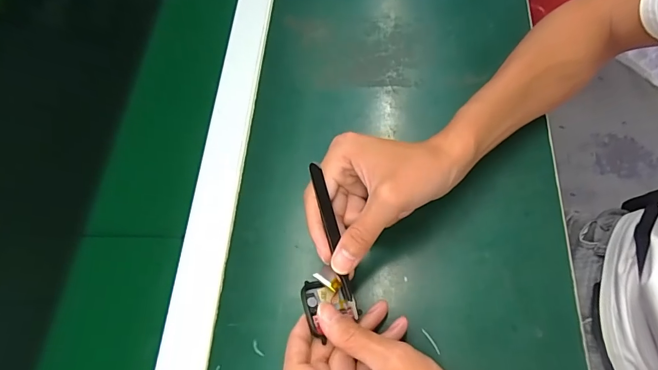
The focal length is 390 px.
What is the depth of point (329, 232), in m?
0.287
